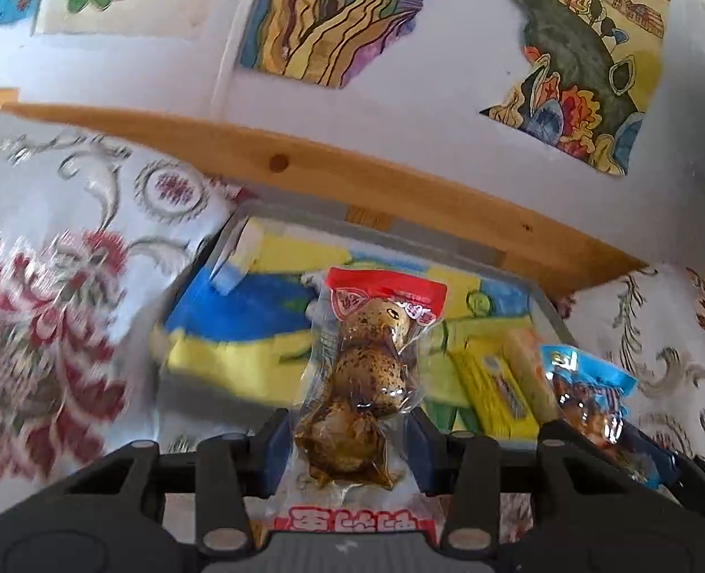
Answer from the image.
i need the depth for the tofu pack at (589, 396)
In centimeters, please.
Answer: 17.9 cm
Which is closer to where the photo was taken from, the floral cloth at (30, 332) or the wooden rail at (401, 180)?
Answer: the floral cloth
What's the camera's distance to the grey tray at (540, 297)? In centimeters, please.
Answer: 45.5 cm
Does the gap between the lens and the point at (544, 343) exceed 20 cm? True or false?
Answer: true
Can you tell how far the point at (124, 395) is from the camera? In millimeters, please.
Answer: 232 mm
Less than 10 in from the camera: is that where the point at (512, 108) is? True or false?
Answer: false
